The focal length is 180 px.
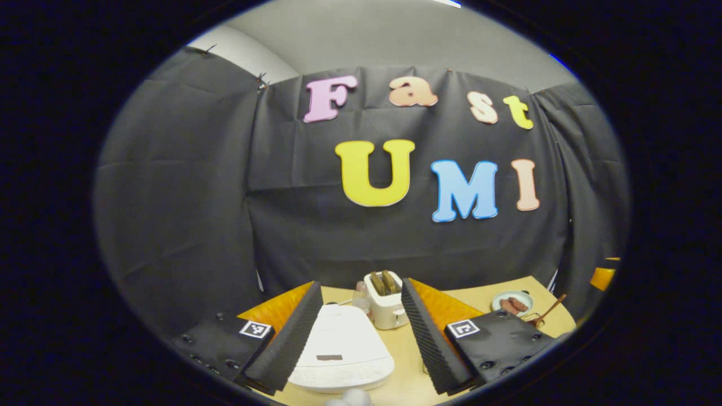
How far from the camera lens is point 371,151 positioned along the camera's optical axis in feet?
2.56

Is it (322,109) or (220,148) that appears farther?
(322,109)

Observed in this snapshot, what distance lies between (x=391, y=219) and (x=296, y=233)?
0.47 m

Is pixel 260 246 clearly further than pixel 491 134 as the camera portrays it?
Yes

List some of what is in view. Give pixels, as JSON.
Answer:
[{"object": "plate", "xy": [523, 298]}, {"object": "wooden spoon", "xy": [549, 309]}, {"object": "counter", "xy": [406, 373]}, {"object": "closed rice cooker", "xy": [341, 352]}]

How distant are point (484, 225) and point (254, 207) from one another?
3.890ft

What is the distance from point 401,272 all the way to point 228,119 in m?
1.26

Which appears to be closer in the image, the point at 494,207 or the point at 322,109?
the point at 494,207

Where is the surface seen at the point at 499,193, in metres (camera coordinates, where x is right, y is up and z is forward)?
(0.688, 0.068, 0.707)

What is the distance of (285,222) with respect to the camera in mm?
846

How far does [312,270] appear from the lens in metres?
0.84

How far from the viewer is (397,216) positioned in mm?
790

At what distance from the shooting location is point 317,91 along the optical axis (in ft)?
2.64

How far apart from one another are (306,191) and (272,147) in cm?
35.1

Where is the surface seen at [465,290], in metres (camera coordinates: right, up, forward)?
(0.504, -0.467, 0.676)

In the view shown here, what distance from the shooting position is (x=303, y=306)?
102 millimetres

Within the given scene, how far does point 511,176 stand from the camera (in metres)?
0.69

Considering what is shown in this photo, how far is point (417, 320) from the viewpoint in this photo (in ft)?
0.30
